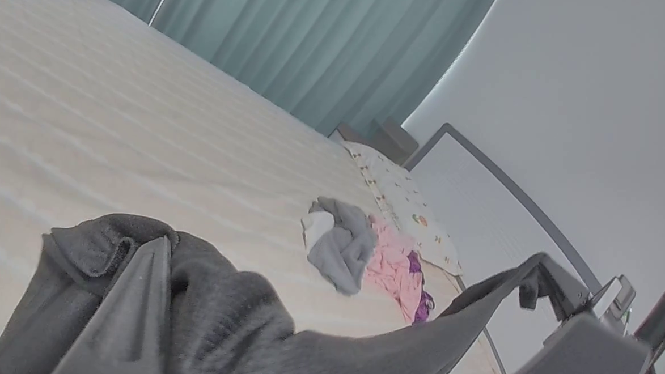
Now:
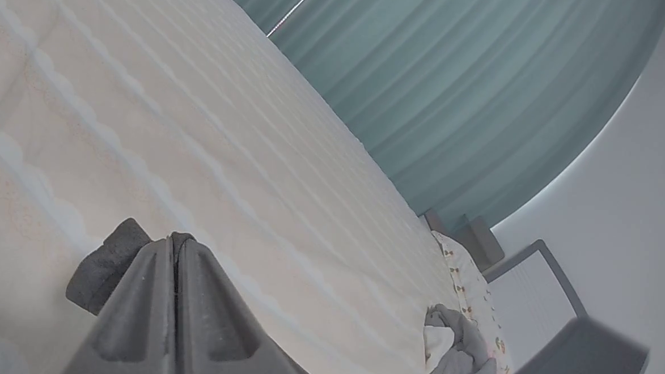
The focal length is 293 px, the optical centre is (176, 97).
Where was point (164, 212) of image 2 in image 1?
[40, 169]
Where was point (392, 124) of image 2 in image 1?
[280, 63]
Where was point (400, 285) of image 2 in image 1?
[270, 189]
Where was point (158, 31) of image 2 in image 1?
[31, 63]
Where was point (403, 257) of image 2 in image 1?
[282, 168]
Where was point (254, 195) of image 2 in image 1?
[105, 150]
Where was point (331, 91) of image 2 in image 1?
[220, 50]
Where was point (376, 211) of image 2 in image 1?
[250, 139]
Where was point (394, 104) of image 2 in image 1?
[276, 46]
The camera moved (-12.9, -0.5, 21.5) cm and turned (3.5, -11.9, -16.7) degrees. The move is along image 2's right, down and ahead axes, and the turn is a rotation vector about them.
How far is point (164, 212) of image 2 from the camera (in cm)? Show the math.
Same point in image 1: (40, 169)
Lens distortion: too large to triangulate
Depth by eye ≈ 20.9 cm
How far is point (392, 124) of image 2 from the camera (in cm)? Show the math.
Same point in image 1: (280, 63)
Lens distortion: too large to triangulate
Depth by eye ≈ 120.3 cm
